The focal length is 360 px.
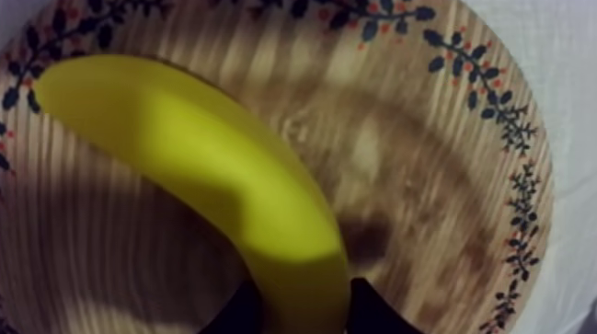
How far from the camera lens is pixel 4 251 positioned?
4.38 inches

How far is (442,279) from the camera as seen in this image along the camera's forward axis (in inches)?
6.66

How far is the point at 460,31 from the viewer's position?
0.127m

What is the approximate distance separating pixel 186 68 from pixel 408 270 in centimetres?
13.5

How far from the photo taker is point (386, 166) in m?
0.144

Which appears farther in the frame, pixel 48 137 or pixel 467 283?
pixel 467 283

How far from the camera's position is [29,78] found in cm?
9.8

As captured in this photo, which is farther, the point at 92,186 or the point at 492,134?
the point at 492,134

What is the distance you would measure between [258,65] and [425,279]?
0.131m

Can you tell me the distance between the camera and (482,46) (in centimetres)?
13.1

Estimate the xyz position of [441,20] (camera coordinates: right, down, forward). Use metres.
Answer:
(0.057, -0.058, 0.125)

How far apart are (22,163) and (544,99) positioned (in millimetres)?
251

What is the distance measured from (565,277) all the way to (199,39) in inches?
11.89

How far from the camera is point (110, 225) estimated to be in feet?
0.411

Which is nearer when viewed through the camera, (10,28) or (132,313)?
(10,28)

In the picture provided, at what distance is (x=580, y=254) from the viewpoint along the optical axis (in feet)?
0.710

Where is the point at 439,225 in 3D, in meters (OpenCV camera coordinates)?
(0.067, 0.028, 0.158)

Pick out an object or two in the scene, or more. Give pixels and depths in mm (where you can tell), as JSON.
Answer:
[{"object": "banana", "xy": [217, 179]}, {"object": "board", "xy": [429, 179], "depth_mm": 149}]
